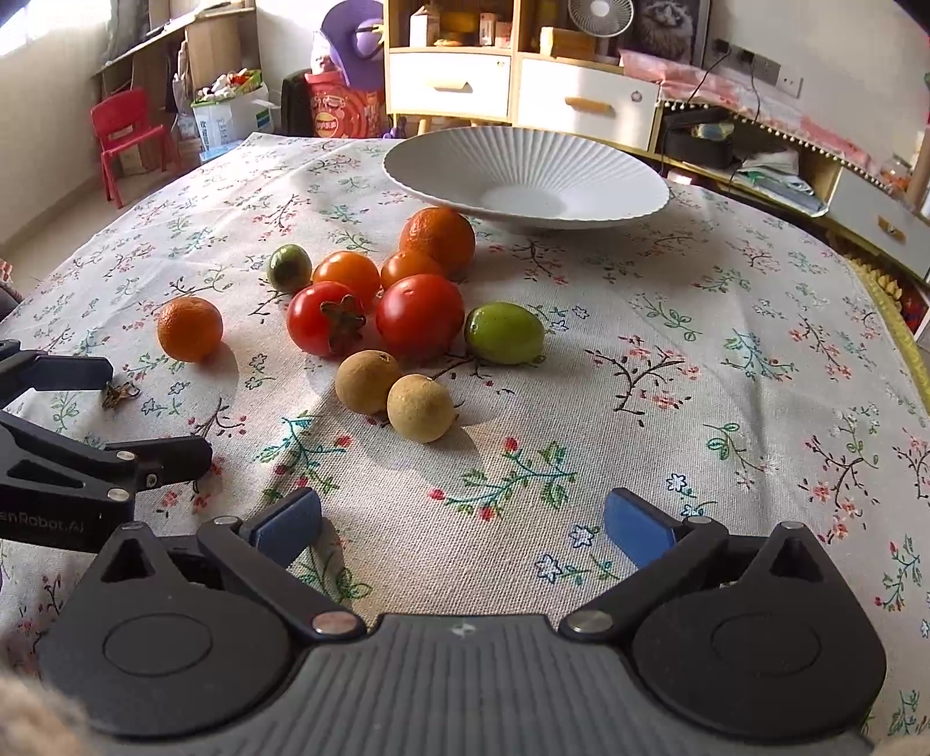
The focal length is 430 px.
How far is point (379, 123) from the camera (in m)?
1.232
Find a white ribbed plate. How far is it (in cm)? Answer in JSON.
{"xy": [521, 177], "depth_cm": 32.8}
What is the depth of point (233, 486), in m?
0.148
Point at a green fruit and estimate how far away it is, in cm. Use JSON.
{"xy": [501, 332], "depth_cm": 17.6}
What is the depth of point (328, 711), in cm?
3.9
